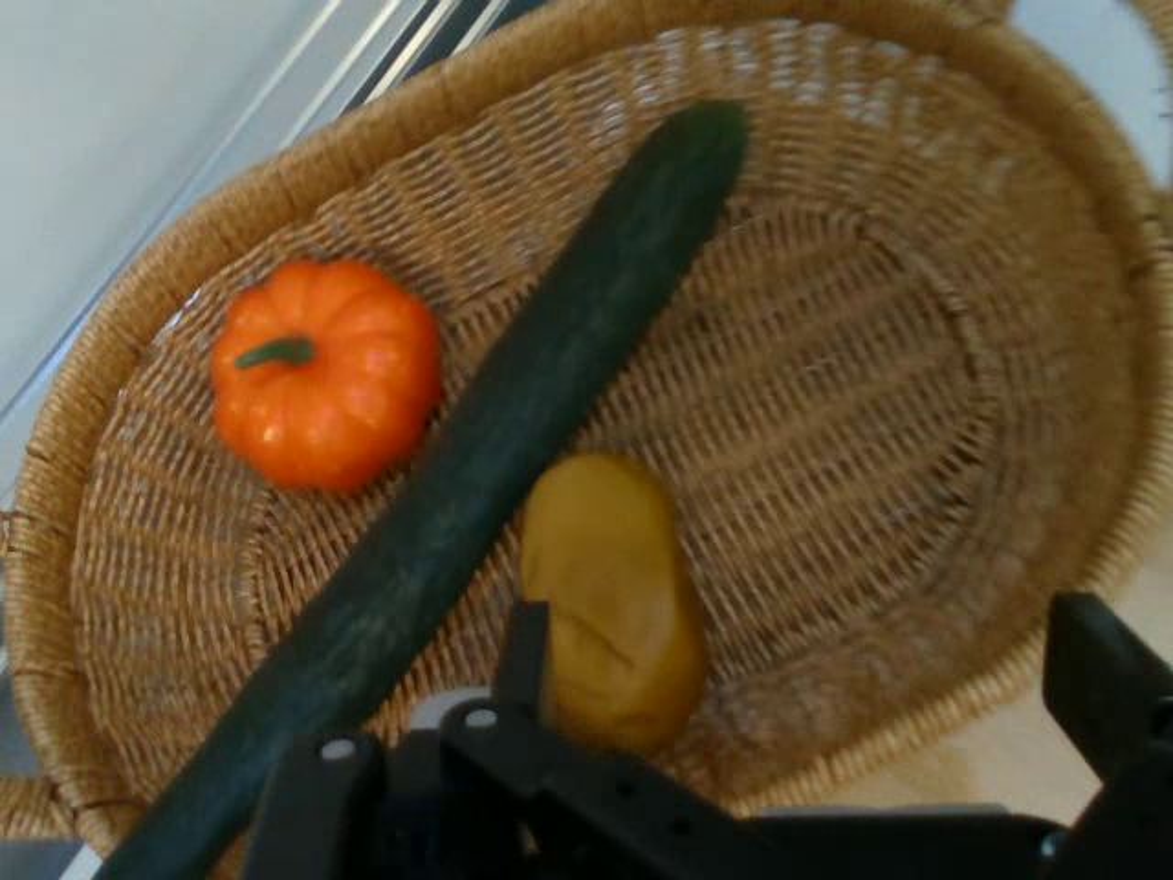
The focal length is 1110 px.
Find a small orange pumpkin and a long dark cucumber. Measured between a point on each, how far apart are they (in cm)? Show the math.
Small orange pumpkin: at (323, 371), depth: about 37.2 cm
Long dark cucumber: at (493, 440), depth: about 34.8 cm
Offset in the image plane: about 6.3 cm
Depth offset = 37.2 - 34.8 = 2.4 cm
Straight-line distance = sqrt(offset in the image plane^2 + depth offset^2) = sqrt(6.3^2 + 2.4^2) = 6.7 cm
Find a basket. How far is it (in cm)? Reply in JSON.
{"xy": [880, 369], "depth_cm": 37.6}
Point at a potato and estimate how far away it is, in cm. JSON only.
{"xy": [614, 596], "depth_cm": 31.4}
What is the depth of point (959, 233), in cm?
37.6
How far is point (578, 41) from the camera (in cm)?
39.7
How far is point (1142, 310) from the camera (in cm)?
30.3
